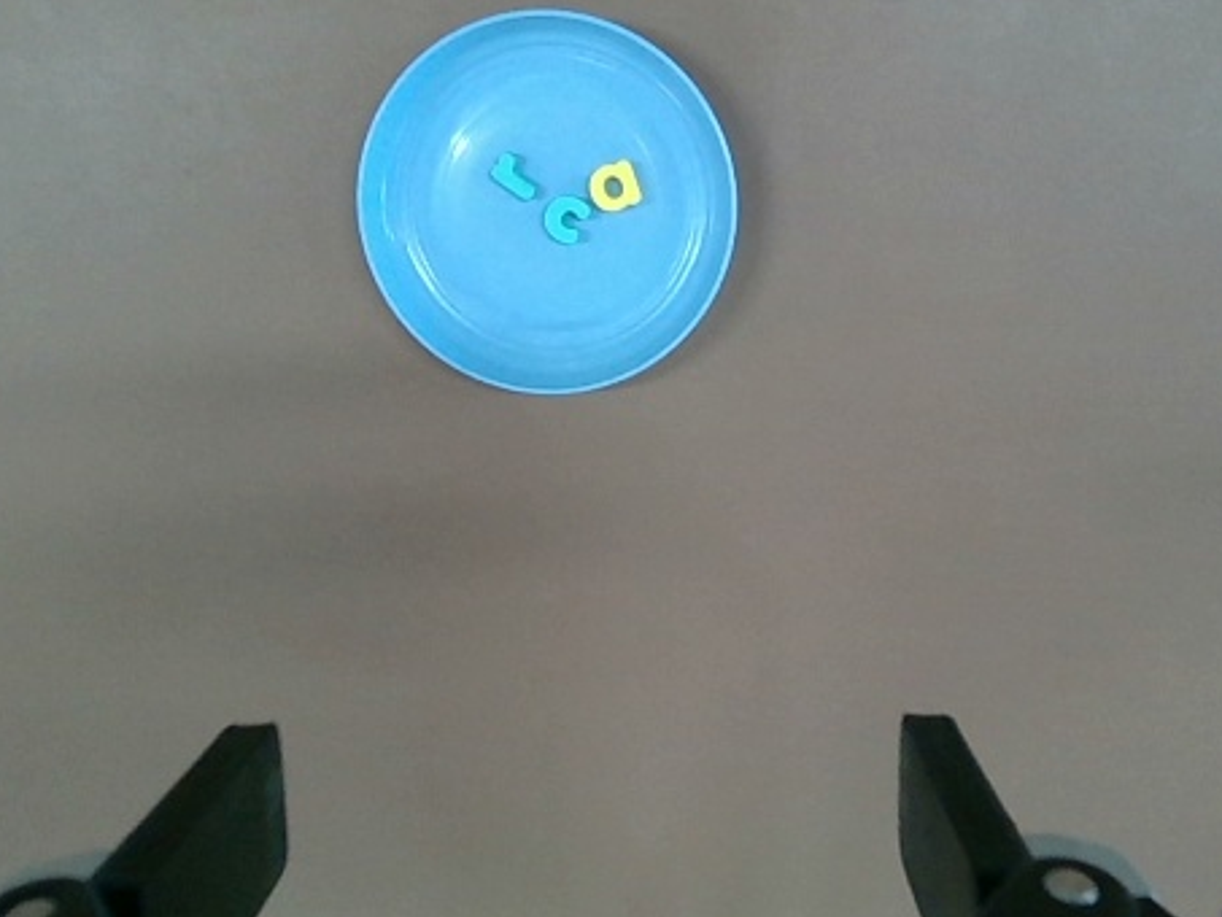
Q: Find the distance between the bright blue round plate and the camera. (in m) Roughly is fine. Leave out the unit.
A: 0.56
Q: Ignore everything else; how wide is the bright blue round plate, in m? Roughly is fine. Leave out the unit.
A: 0.20
